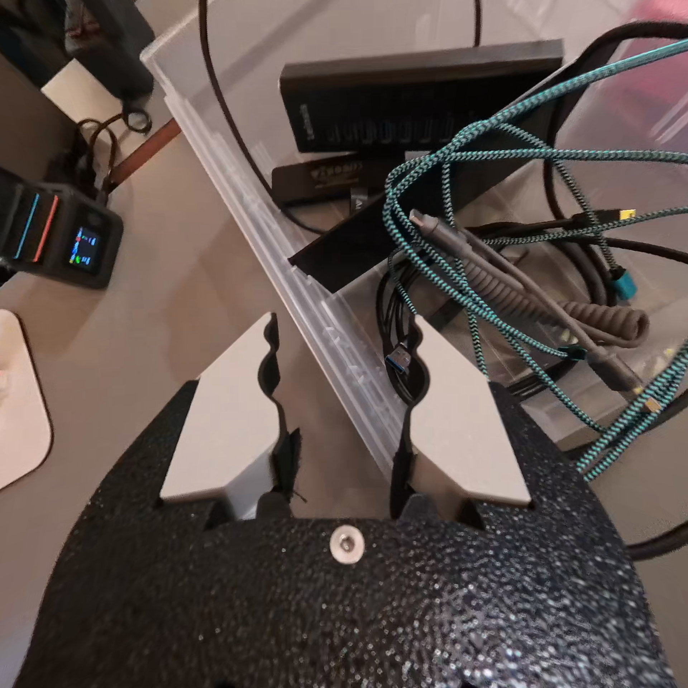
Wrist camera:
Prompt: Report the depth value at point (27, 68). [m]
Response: 1.245

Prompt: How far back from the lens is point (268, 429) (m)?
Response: 0.075

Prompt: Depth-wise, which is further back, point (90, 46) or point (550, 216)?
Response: point (90, 46)

